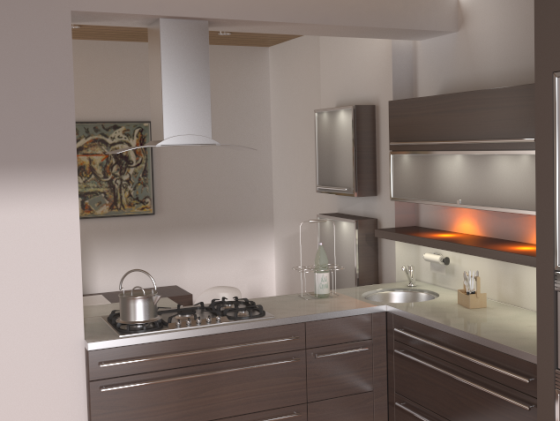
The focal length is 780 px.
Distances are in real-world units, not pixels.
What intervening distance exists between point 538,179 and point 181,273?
4.41 metres

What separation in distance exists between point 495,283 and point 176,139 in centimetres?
190

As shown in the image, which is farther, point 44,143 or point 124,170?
point 124,170

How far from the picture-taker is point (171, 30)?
3.90 m

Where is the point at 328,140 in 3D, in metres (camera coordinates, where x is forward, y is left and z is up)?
(5.41, -0.34, 0.48)

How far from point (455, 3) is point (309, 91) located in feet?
6.95

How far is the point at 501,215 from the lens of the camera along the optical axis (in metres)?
4.19

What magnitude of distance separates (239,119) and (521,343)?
4219mm

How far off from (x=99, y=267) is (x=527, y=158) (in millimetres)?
4201

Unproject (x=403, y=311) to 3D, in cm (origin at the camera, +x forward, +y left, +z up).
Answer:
(412, -65, -54)

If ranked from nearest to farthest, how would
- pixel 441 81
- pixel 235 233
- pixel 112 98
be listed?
1. pixel 441 81
2. pixel 112 98
3. pixel 235 233

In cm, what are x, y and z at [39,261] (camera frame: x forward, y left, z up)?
(366, 109, -23)

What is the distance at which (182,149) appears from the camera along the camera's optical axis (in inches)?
272

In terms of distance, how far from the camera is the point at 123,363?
372 cm

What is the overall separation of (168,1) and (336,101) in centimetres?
205

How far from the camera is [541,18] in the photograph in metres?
2.95

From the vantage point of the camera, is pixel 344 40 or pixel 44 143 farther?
pixel 344 40

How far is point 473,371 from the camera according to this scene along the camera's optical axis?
358 cm

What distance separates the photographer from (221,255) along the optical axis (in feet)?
23.3

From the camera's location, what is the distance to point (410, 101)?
4.40 m

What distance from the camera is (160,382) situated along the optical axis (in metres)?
3.80

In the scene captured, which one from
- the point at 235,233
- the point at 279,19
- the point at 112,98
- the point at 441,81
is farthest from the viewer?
the point at 235,233

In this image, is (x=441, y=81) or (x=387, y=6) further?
(x=441, y=81)
